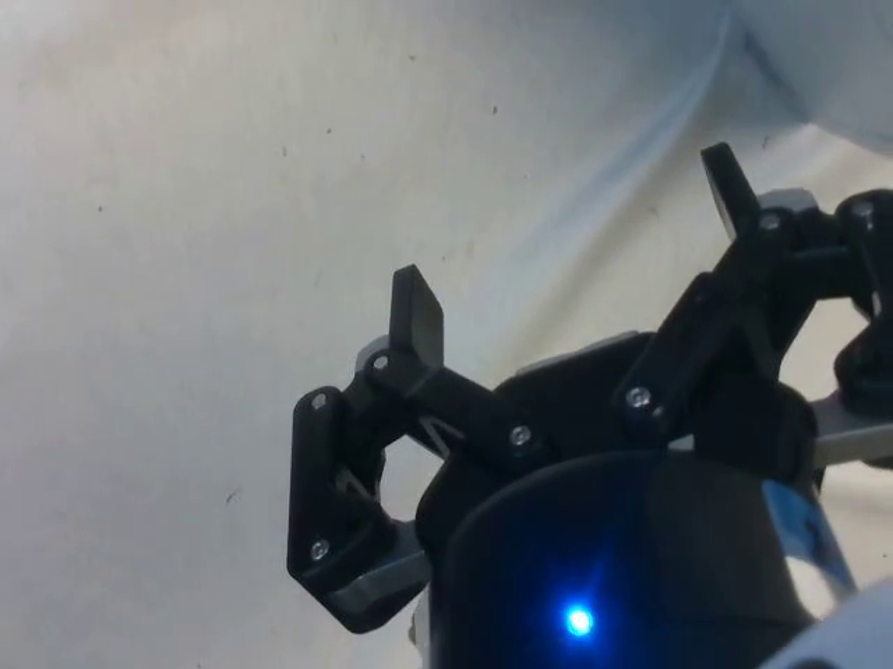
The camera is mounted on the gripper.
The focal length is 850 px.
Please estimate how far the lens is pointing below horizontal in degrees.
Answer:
65°
